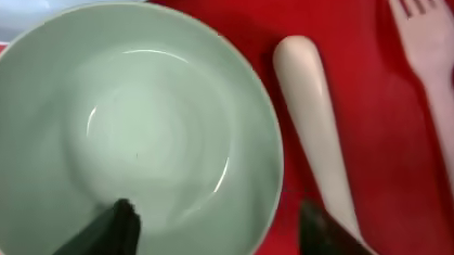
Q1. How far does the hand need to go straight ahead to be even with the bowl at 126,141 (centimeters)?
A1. It's 7.6 cm.

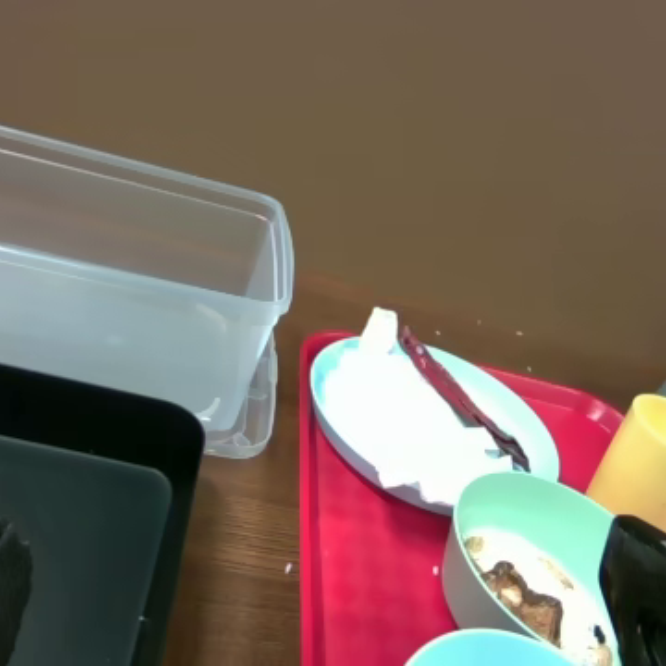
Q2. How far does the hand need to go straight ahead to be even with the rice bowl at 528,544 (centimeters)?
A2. It's 18.7 cm.

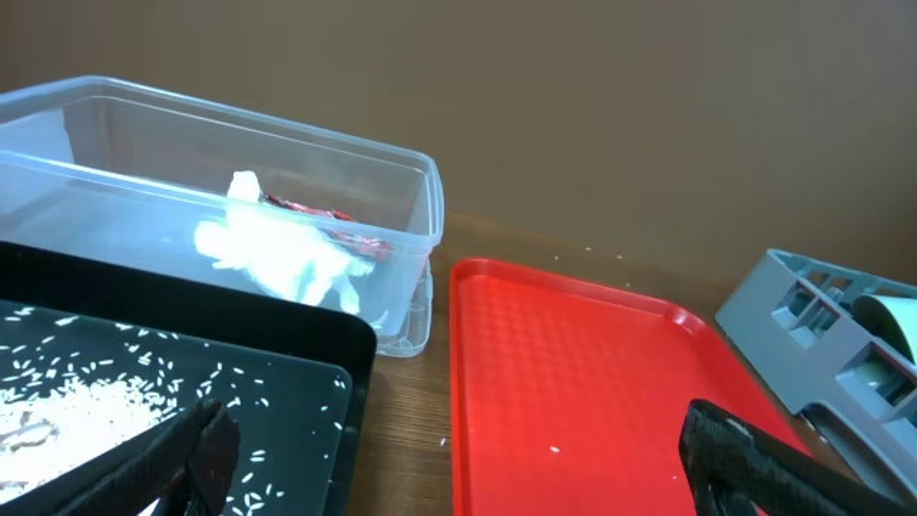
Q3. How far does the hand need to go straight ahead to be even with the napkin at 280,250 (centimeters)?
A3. It's 21.3 cm.

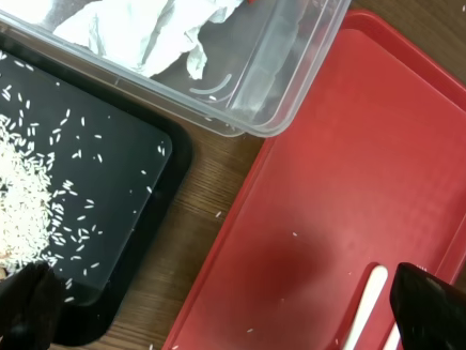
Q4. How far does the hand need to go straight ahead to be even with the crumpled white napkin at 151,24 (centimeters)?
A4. It's 19.4 cm.

